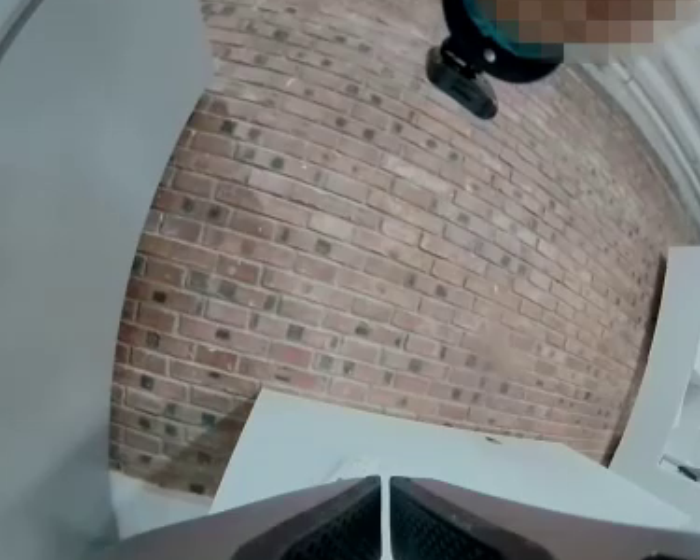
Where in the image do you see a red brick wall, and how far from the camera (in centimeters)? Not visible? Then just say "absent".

(376, 245), 76.4 cm

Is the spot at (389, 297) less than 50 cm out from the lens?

no

